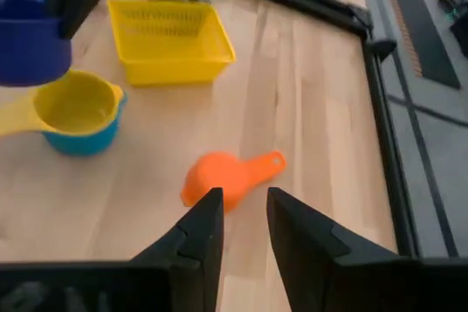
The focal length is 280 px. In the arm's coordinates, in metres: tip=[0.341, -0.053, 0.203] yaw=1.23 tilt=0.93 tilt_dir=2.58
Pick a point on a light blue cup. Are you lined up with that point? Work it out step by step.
Light blue cup: at (79, 115)
Where the gripper would land if lowered straight down: (171, 276)
Error right in the image ~ -0.126 m
Error up in the image ~ 0.167 m
Image right, in the arm's axes = (cos(yaw), sin(yaw)) = (cos(1.23), sin(1.23)) = (0.334, 0.942)
Image up, in the arm's axes = (-sin(yaw), cos(yaw)) = (-0.942, 0.334)
Move = error right * image right + error up * image up = -0.126 * (0.334, 0.942) + 0.167 * (-0.942, 0.334) = (-0.199, -0.063) m
Goal = tip + move = (0.341, -0.053) + (-0.199, -0.063) = (0.142, -0.116) m
Length of the move = sqrt((-0.199)**2 + (-0.063)**2) = 0.209 m
Lined up (within 0.02 m)? 0.209 >= 0.02, so no
